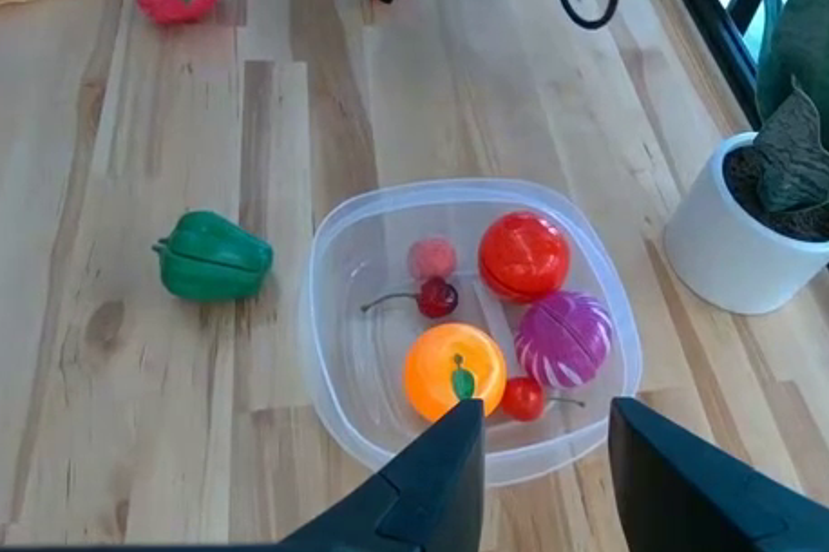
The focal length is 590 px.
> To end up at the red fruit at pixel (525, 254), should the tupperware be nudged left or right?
Right
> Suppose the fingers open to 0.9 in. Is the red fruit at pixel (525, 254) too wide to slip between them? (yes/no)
Yes
